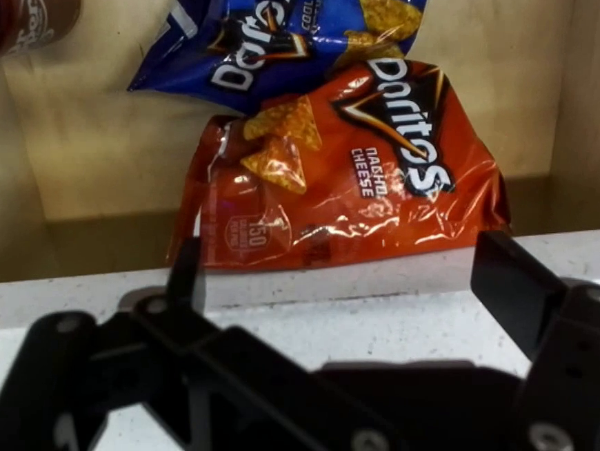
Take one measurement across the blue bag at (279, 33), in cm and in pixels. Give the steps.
Actual size ≈ 13.4 cm
Edges: (159, 33), (416, 33)
Apparent size = 416 − 159 = 257 px
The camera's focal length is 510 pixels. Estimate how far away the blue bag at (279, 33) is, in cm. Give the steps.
Depth = focal length × actual size ÷ apparent size = 510 × 13.4 ÷ 257 = 26.6 cm
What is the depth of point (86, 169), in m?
0.34
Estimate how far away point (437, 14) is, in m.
0.29
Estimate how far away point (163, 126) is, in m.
0.32
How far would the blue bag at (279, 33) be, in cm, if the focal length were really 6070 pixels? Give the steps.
Depth = focal length × actual size ÷ apparent size = 6070 × 13.4 ÷ 257 = 316.5 cm
